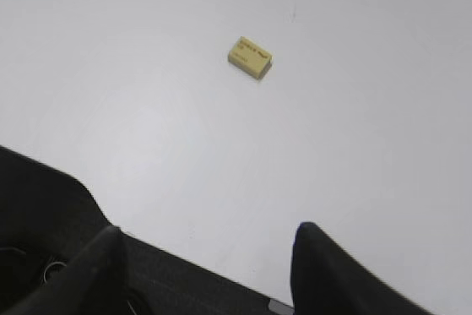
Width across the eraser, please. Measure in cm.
Approximately 2.3 centimetres

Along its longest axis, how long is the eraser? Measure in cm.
Approximately 3.5 centimetres

